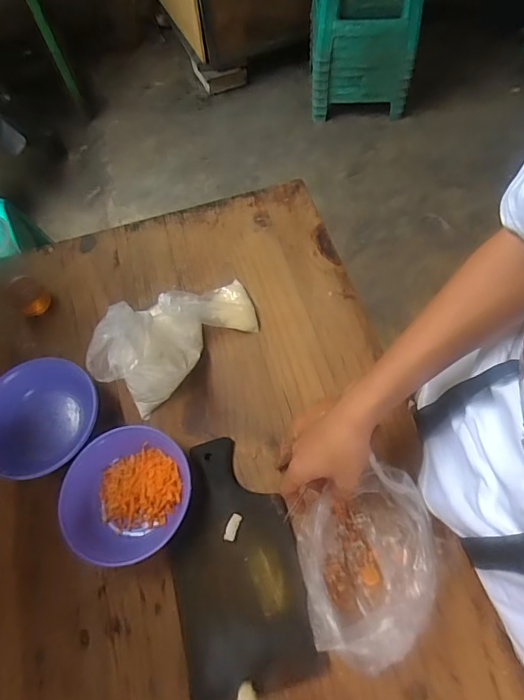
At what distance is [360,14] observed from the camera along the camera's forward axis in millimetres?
2021

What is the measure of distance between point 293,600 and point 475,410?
11.66 inches

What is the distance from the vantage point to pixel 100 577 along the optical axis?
0.581 meters

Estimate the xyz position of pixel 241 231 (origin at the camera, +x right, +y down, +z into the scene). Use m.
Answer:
(-0.035, -0.210, 0.788)

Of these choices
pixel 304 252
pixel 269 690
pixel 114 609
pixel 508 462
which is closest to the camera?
pixel 508 462

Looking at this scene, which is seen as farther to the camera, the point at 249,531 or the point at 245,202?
the point at 245,202

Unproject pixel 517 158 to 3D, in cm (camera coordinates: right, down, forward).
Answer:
(130.2, -97.2, 216.7)

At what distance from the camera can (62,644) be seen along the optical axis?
56.5 cm

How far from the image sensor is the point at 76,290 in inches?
30.77

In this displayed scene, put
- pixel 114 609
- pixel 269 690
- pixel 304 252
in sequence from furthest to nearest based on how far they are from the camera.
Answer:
pixel 304 252, pixel 114 609, pixel 269 690

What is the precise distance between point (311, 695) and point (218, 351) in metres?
0.417

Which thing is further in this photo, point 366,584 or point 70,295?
point 70,295

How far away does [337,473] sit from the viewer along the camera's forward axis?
18.76 inches

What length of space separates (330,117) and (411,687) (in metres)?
2.564

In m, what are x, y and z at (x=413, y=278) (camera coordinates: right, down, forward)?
(0.615, -0.291, 1.804)

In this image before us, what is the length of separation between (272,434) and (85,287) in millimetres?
412

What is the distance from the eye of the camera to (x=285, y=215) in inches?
31.54

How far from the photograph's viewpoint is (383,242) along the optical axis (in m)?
1.909

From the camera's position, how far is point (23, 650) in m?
0.568

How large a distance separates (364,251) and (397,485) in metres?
1.509

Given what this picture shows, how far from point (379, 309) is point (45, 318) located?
1297 millimetres

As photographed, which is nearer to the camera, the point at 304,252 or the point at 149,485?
the point at 149,485

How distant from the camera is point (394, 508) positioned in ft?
1.841
